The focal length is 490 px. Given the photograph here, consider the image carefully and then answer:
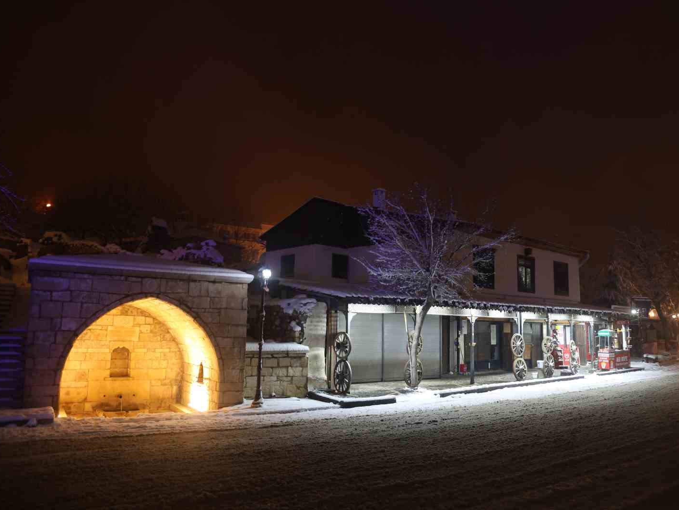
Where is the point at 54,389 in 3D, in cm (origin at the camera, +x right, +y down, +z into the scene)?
(-620, 294, 1076)

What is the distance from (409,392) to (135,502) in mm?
11128

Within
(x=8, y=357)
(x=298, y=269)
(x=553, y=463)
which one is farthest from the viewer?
(x=298, y=269)

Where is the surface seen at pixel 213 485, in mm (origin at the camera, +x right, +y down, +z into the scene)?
(-1585, 2901, 6192)

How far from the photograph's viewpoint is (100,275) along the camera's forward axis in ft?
37.5

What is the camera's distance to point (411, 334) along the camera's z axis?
17.1 metres

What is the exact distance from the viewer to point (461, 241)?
19958 millimetres

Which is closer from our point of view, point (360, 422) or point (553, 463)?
point (553, 463)

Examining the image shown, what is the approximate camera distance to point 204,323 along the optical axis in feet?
41.4

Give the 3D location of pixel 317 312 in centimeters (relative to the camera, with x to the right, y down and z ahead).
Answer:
(-75, 196, 1661)

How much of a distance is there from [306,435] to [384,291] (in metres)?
9.35

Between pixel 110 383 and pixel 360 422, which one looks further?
pixel 110 383

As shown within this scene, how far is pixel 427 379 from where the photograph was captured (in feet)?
65.2

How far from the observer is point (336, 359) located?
617 inches

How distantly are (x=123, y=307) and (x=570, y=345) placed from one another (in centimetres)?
1850

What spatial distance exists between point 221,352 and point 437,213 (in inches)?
377

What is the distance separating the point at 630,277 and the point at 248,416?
1460 inches

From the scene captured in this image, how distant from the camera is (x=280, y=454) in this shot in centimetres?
786

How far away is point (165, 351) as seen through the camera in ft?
52.8

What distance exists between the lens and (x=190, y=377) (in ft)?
49.5

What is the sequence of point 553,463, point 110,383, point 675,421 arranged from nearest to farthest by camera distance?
point 553,463 → point 675,421 → point 110,383

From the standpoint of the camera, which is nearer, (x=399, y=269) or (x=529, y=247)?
(x=399, y=269)

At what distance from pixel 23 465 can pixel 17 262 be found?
25874 mm
